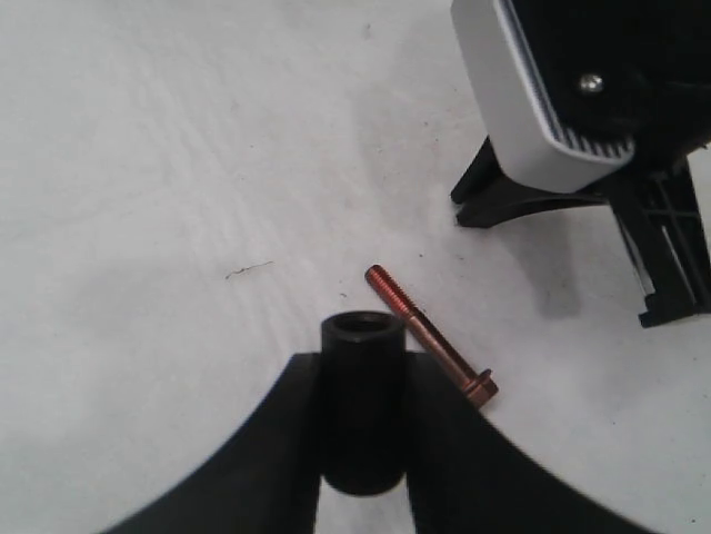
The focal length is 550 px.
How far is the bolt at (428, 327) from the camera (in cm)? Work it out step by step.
Real size: about 7.2 cm
Opposite edges: (374, 266), (490, 397)
Size in the image = sqrt((490 - 374)^2 + (397 - 266)^2) = 175 px
Distance = focal length * real size / size in the image = 550 * 7.2 / 175 = 22.6 cm
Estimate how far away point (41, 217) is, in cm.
23.0
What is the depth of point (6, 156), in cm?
24.1
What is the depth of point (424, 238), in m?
0.266
